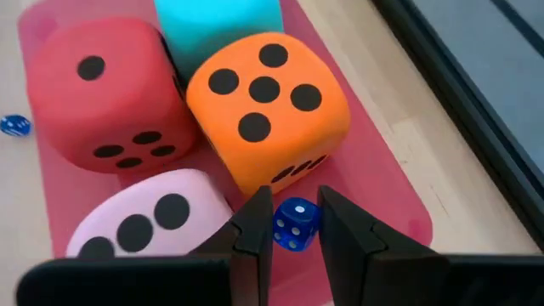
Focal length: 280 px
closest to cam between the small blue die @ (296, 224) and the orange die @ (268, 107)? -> The small blue die sits closer.
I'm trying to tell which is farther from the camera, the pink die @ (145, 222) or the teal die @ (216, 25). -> It's the teal die.
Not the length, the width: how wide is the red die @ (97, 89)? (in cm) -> 8.2 cm, roughly.
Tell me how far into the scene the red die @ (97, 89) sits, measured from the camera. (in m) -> 0.157 m, roughly.
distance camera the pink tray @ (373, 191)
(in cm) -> Maybe 21.1 cm.
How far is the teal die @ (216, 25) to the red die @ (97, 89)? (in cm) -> 7.9 cm or so.
